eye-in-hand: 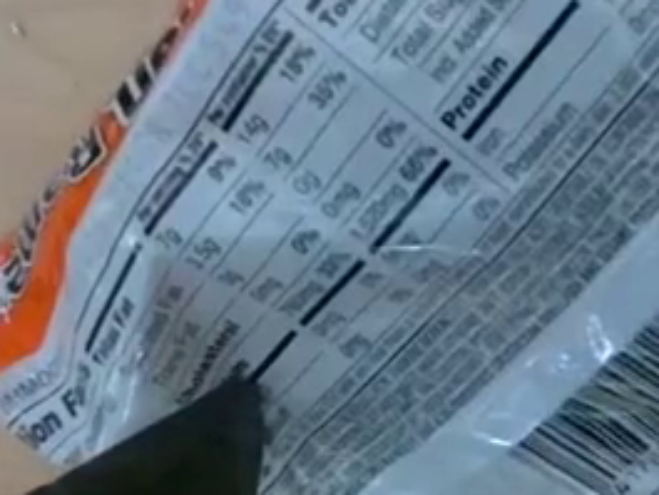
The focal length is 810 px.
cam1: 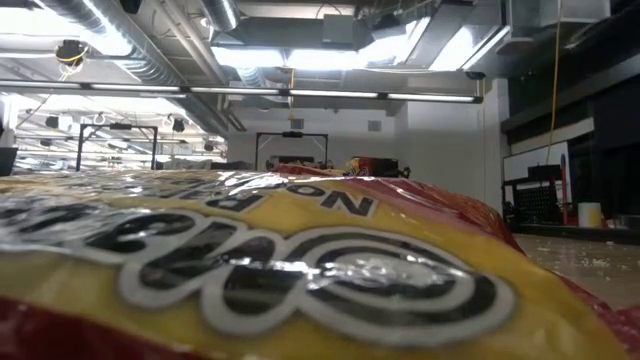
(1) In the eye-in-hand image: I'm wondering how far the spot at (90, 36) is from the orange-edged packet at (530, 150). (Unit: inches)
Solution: 2.7
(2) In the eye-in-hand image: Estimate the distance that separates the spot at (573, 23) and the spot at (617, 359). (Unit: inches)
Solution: 1.6
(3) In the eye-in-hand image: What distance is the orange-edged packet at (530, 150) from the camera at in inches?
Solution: 3.6
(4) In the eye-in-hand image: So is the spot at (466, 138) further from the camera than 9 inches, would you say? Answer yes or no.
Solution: No
